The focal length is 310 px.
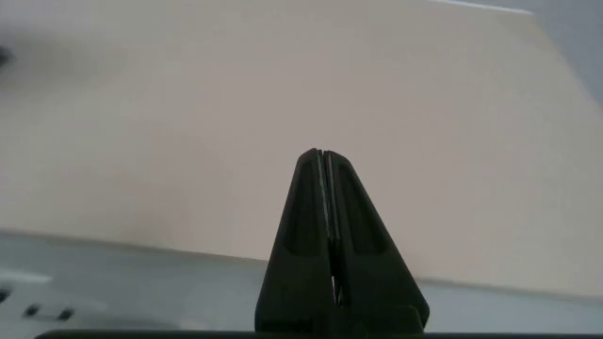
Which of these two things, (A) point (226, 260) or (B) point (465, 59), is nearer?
(A) point (226, 260)

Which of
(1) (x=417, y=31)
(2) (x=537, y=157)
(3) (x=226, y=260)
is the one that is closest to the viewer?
(3) (x=226, y=260)

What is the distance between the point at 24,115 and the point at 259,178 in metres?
0.300

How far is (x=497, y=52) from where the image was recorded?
54.2 cm

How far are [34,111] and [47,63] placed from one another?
0.307ft

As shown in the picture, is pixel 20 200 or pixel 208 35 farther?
pixel 208 35

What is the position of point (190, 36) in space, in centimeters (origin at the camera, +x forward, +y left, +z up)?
(49.0, 17.5, 21.0)

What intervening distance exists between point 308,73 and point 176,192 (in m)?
0.258

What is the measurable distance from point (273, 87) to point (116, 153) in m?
0.219

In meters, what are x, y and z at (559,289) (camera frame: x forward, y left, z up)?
(0.317, -0.267, -0.126)

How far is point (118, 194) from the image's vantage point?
1.077ft

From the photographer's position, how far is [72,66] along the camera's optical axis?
1.400 ft

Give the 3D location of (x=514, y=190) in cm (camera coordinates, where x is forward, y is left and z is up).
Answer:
(37.9, -26.5, -2.8)

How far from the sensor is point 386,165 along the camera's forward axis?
1.251ft

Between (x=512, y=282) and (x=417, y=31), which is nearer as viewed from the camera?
(x=512, y=282)

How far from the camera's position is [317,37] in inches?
20.46

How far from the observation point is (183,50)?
1.538 feet

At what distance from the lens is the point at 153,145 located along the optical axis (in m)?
0.366

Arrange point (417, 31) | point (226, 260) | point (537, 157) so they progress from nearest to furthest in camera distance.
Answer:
point (226, 260)
point (537, 157)
point (417, 31)

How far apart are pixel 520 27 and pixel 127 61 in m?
0.706

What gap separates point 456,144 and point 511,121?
111 mm

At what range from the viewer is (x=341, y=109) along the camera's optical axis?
1.406 ft

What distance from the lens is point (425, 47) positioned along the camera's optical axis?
531mm
